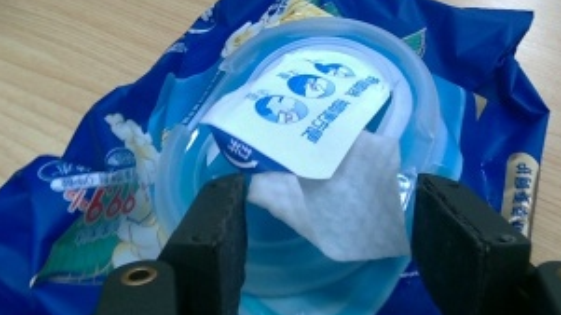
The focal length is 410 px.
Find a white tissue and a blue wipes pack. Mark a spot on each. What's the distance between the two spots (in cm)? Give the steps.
White tissue: at (343, 209), depth ≈ 11.5 cm
Blue wipes pack: at (338, 86), depth ≈ 13.4 cm
Gap across the image ≈ 3.9 cm
Depth gap = 13.4 − 11.5 = 1.9 cm
Total distance = √(gap across the image² + depth gap²) = √(3.9² + 1.9²) = 4.3 cm
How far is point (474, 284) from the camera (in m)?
0.071
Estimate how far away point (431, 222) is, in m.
0.087
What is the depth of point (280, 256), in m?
0.117
